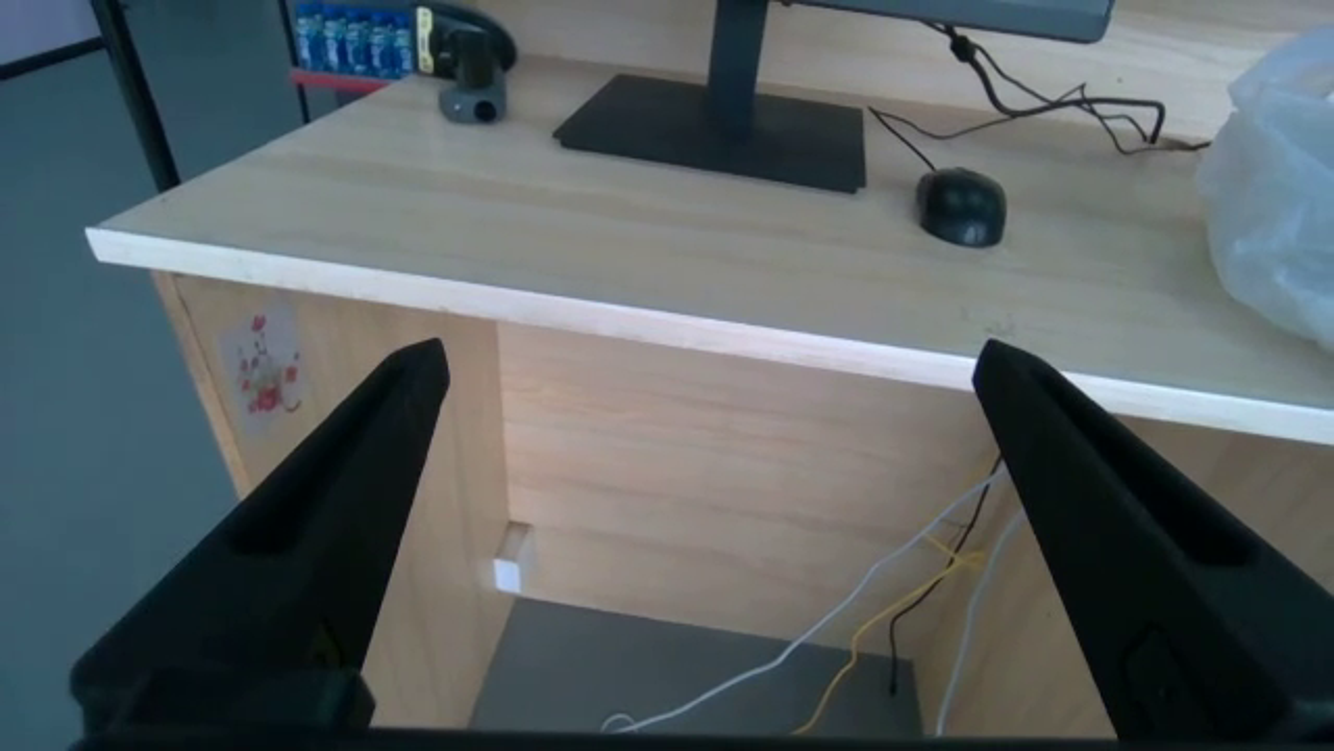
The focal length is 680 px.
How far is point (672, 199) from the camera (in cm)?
43.2
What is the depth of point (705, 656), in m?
1.144
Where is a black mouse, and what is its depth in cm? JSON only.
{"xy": [961, 197], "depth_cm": 42.3}
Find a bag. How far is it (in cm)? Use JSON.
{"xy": [1266, 170], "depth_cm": 37.0}
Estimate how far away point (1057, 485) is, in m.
0.103
